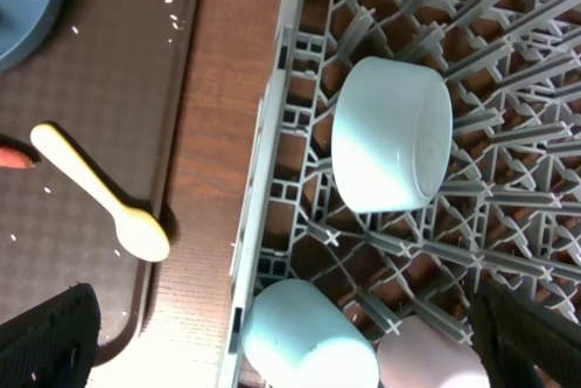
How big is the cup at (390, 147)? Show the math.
Physical size ~ 10.0 cm
Opposite edges: (386, 210), (396, 62)
Apparent size = sqrt((396 - 386)**2 + (210 - 62)**2) = 148 px
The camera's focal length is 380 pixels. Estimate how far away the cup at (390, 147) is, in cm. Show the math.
Depth = focal length * physical size / apparent size = 380 * 10.0 / 148 = 25.7 cm
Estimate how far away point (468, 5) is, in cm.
32.8
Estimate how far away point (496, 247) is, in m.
0.35
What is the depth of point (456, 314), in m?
0.35
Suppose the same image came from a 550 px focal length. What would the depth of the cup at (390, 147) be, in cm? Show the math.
Depth = focal length * physical size / apparent size = 550 * 10.0 / 148 = 37.2 cm
